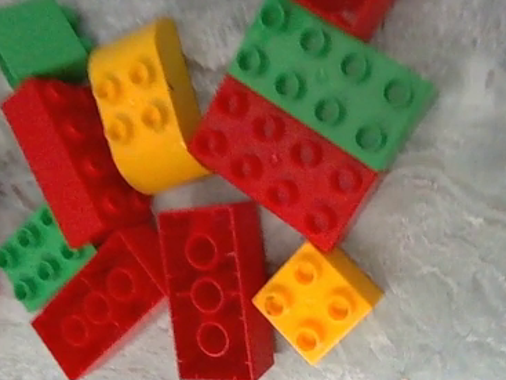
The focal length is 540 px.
Working up from the photo's lower edge, would the yellow-orange brick at column 320, row 295 be met later than the green lego at column 32, row 36?
No
If the camera were pointing due north, would the green brick at column 360, row 98 be west or east of the green lego at column 32, row 36?
East
Is the green lego at column 32, row 36's pixel x-coordinate less than half the image width?
Yes
